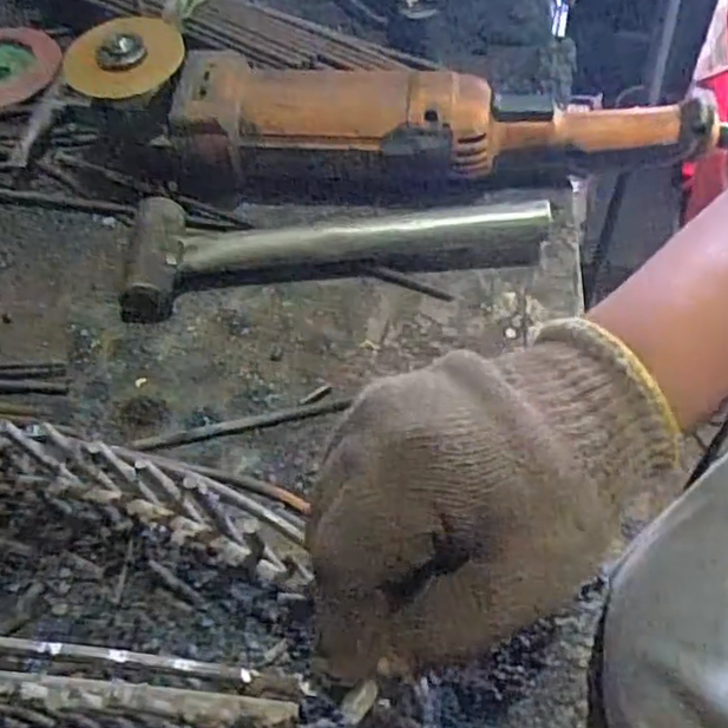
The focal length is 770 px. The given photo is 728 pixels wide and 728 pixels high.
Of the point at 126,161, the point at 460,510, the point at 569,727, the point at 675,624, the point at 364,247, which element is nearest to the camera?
the point at 460,510

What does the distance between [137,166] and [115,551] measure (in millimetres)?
257

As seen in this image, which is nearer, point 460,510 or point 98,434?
point 460,510

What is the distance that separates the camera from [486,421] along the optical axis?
0.238m

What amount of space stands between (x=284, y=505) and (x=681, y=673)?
191 millimetres

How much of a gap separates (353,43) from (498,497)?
404mm

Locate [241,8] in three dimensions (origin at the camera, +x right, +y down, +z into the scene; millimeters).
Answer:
(-88, -256, 545)

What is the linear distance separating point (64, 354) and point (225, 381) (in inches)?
3.82

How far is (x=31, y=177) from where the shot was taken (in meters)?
0.505

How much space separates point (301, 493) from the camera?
380 millimetres

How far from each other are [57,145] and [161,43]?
0.121 metres

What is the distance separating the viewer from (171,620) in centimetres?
34.4

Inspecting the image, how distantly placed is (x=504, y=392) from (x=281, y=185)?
28.2 centimetres

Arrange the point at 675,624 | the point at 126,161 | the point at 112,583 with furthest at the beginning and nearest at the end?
1. the point at 126,161
2. the point at 112,583
3. the point at 675,624

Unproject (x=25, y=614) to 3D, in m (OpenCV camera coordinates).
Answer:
(-0.155, 0.114, 0.350)

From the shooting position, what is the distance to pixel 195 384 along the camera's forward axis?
1.384 ft

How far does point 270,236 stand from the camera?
0.439 meters

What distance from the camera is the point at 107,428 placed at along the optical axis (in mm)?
405

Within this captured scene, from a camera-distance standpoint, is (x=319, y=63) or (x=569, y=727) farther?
(x=319, y=63)

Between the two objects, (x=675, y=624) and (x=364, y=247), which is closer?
(x=675, y=624)

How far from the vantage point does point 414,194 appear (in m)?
0.480

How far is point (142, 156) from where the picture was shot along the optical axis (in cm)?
49.6

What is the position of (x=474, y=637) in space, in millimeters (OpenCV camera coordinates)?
(34, 85, 243)
